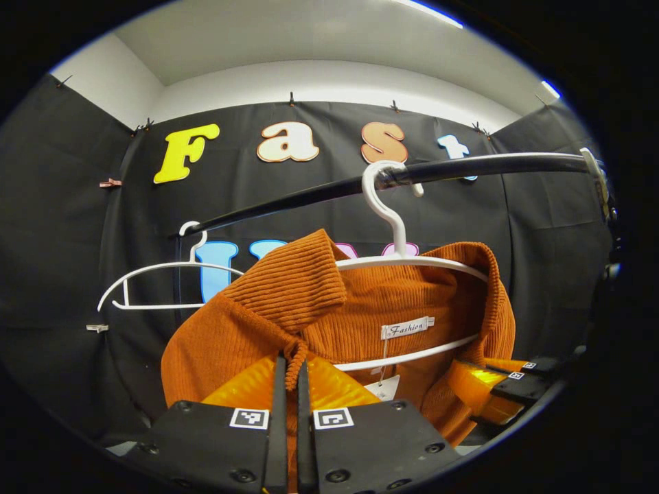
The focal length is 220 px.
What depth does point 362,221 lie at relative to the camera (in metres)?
0.721

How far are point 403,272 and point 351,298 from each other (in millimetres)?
61

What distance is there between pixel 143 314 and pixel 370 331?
2.936 ft

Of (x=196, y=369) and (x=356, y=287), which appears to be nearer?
(x=196, y=369)

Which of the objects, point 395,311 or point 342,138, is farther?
point 342,138

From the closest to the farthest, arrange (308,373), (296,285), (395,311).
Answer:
(308,373), (296,285), (395,311)

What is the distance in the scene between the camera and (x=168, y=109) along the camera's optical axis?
94.3 centimetres

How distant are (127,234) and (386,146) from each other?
3.737ft

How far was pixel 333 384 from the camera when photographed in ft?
0.304

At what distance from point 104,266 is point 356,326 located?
1.004 m

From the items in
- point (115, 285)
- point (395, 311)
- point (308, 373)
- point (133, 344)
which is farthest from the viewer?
point (133, 344)

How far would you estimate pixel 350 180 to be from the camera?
18.7 centimetres

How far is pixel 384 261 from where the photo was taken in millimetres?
157

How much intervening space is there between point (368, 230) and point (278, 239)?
30.0cm

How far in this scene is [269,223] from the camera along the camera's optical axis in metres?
0.704

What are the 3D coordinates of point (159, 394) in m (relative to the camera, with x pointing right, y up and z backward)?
(-0.720, -0.774, -0.533)

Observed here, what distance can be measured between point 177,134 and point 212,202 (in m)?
0.499

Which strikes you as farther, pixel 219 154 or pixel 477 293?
pixel 219 154

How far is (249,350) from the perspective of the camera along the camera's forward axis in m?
0.118

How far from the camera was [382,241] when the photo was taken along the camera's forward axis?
713 mm

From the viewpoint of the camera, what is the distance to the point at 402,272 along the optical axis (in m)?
0.206

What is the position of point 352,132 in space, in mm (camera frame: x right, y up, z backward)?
(114, 531, -786)

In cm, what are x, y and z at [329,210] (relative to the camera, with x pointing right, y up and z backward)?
(0.1, 13.6, -72.1)
